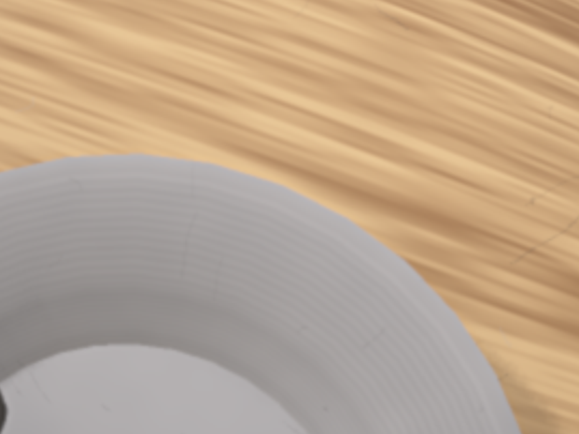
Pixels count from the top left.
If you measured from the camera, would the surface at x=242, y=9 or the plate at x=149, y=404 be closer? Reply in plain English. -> Of the plate at x=149, y=404 and the surface at x=242, y=9, the one nearer the lens is the plate at x=149, y=404.
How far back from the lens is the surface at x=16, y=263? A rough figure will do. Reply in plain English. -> In this image, the depth of the surface at x=16, y=263 is roughly 117 millimeters.
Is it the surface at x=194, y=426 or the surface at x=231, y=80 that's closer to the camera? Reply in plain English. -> Of the surface at x=194, y=426 and the surface at x=231, y=80, the shallower in depth is the surface at x=194, y=426.
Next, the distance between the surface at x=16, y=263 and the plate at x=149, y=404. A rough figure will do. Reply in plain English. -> The surface at x=16, y=263 and the plate at x=149, y=404 are 34 millimeters apart.
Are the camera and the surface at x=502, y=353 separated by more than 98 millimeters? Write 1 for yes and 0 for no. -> 1
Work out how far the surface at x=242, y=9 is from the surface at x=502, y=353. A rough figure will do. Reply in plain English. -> The surface at x=242, y=9 and the surface at x=502, y=353 sit about 88 millimeters from each other.
